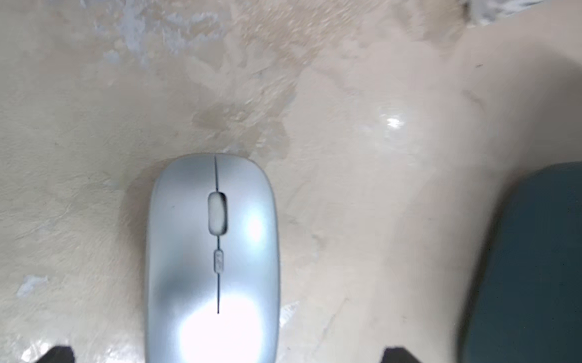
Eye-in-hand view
- silver mouse in frame: yes
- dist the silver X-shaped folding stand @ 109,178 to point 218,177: not in frame
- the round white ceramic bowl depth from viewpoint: not in this picture
